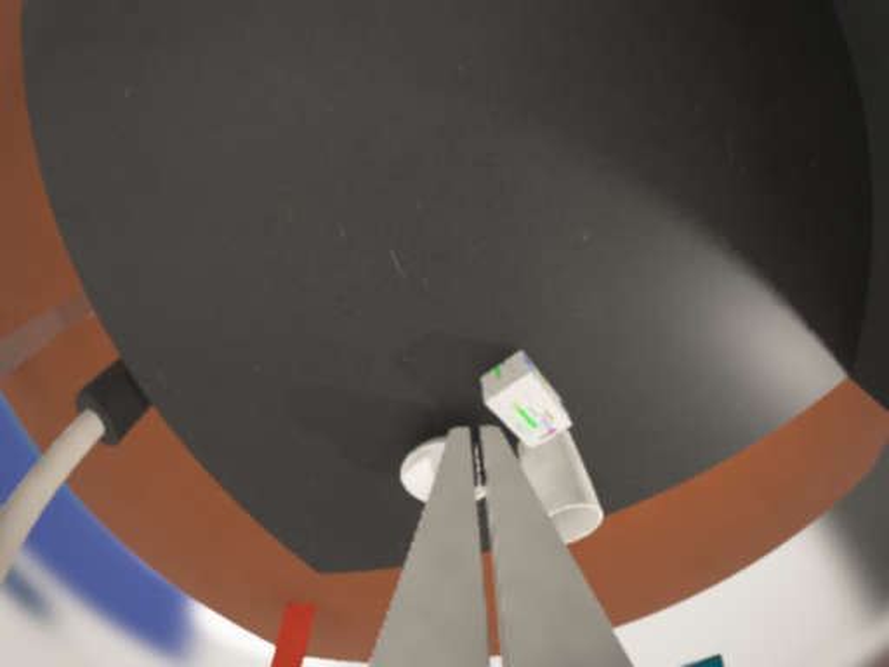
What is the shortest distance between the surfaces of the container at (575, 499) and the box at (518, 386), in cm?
1
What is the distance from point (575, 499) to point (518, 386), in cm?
9
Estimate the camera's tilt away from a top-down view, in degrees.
26
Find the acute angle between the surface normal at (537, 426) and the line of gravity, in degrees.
0
